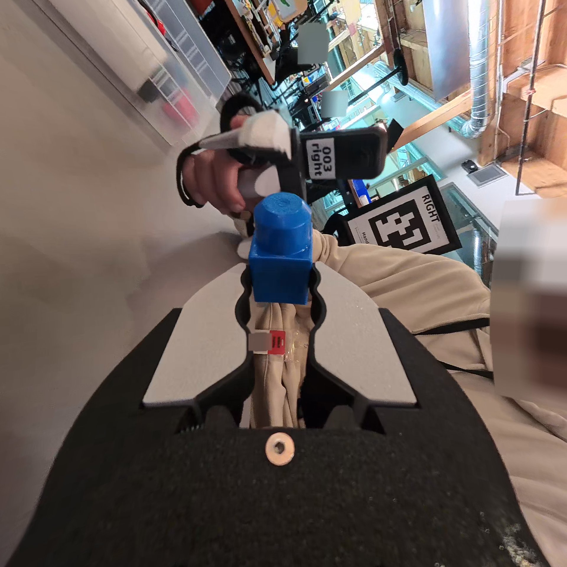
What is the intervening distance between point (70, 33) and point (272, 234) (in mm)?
429

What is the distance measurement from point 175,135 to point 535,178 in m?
5.140

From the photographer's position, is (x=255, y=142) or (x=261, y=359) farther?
(x=261, y=359)

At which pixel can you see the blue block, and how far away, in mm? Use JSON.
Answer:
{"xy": [280, 254], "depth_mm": 114}

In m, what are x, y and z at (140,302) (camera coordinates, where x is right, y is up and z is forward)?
(-0.148, -0.020, 0.246)

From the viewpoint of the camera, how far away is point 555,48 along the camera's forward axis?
2.776 meters

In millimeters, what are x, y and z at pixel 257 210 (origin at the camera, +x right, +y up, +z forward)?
(-12, 34, 111)

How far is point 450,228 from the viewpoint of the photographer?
2.425 ft

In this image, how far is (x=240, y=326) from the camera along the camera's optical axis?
3.31 inches

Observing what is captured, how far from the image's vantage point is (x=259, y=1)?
6.478 ft

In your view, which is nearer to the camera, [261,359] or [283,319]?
[261,359]

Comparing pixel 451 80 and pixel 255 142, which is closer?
pixel 255 142

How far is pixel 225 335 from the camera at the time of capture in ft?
0.265

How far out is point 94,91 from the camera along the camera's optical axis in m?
0.297

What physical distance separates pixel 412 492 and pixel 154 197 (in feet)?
1.214

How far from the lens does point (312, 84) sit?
3.326 m

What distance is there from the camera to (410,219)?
780mm

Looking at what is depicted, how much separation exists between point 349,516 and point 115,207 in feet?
1.058
